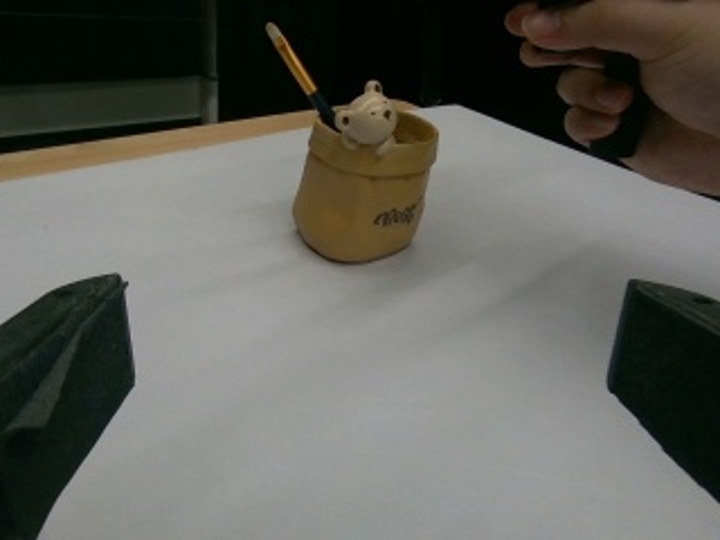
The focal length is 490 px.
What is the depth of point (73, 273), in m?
0.27
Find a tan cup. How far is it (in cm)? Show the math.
Pixel: (361, 196)
Edge pixels: (304, 170), (424, 199)
Apparent size = sqrt((424 - 304)**2 + (199 - 170)**2) = 123 px
Real size ~ 7.7 cm
Distance = focal length * real size / apparent size = 490 * 7.7 / 123 = 30.7 cm
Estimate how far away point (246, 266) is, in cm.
29.5
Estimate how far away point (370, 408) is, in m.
0.22
